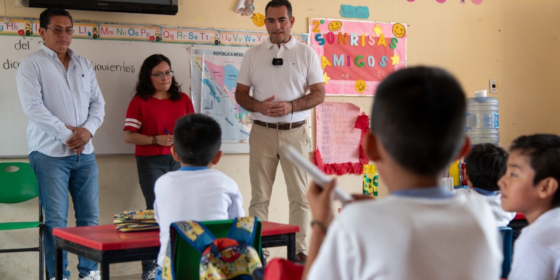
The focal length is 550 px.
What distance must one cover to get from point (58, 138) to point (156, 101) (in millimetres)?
774

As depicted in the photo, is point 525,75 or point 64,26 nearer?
point 64,26

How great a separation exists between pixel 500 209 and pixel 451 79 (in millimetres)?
1657

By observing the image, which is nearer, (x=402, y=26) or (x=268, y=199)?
(x=268, y=199)

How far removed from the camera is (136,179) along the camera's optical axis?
4336 millimetres

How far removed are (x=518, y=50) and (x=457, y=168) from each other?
1.66m

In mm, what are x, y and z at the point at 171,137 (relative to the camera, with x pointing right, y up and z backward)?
(-781, 20, -3957)

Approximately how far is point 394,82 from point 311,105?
10.2 feet

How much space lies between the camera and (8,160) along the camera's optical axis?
4.02 meters

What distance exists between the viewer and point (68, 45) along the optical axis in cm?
373

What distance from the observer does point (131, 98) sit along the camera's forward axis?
4.30m

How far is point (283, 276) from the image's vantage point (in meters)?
1.22

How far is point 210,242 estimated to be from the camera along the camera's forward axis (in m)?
1.68

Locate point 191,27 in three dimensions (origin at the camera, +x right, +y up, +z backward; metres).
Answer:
(-0.71, 0.91, -4.46)

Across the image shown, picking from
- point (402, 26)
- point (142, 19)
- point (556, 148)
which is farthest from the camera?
point (402, 26)

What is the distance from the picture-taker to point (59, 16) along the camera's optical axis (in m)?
3.66

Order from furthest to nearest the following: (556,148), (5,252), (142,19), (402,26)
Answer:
(402,26)
(142,19)
(5,252)
(556,148)

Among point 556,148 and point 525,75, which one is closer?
point 556,148

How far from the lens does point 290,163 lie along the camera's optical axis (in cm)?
407

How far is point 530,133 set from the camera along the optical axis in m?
5.50

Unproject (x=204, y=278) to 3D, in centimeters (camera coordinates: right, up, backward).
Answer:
(-23, -41, -164)

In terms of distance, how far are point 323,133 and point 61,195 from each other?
225cm

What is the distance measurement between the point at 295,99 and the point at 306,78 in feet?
0.65
